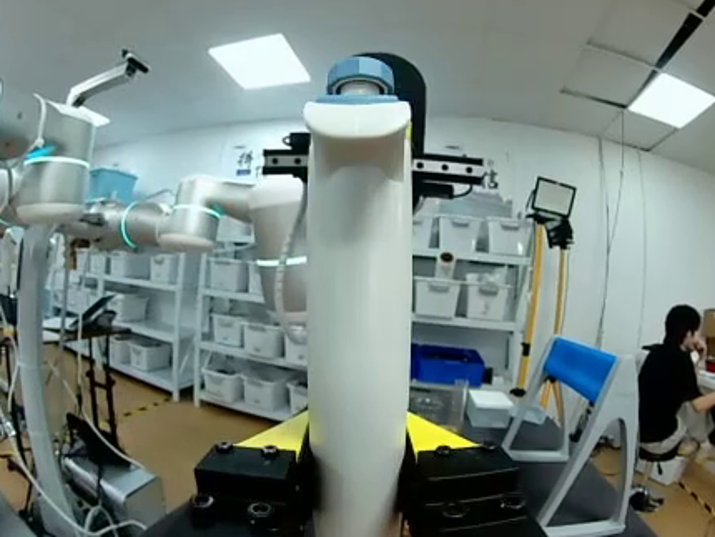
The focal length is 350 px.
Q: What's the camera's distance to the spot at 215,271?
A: Its depth is about 253 cm.
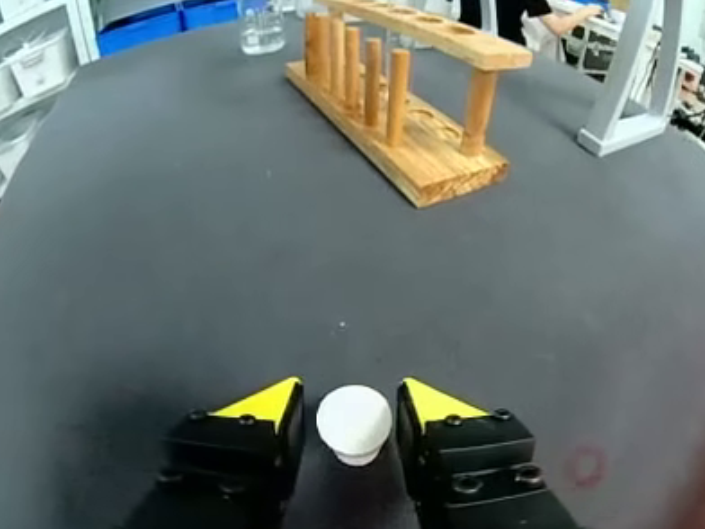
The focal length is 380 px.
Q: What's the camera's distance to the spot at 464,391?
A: Its depth is about 13 cm.
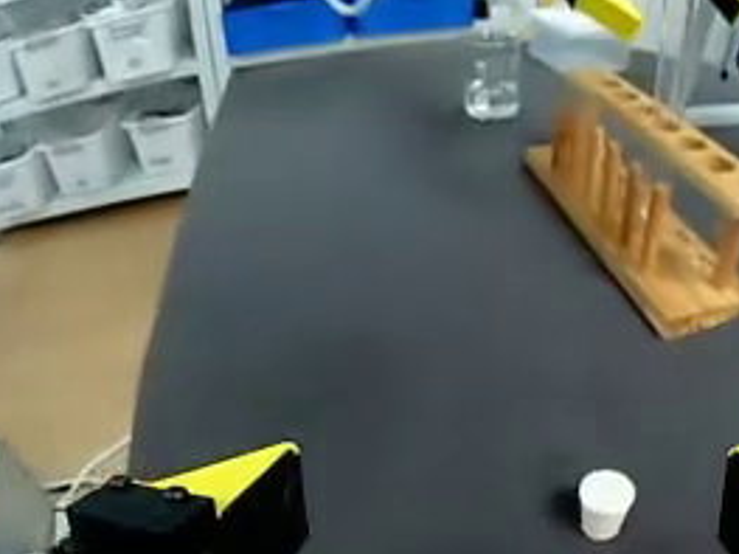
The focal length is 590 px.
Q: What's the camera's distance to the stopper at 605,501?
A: Its depth is about 20 cm.
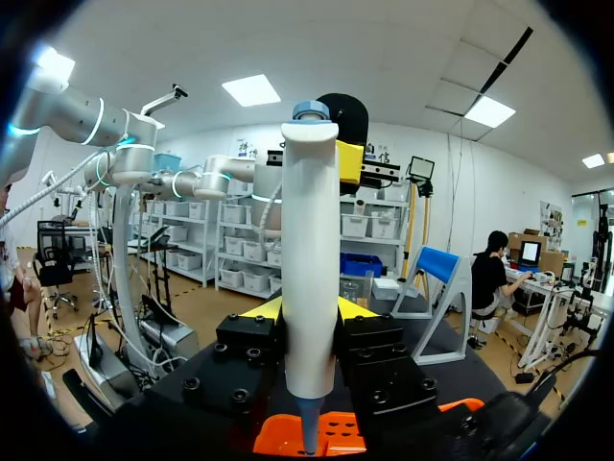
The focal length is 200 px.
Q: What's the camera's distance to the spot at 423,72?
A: Its depth is about 134 cm.
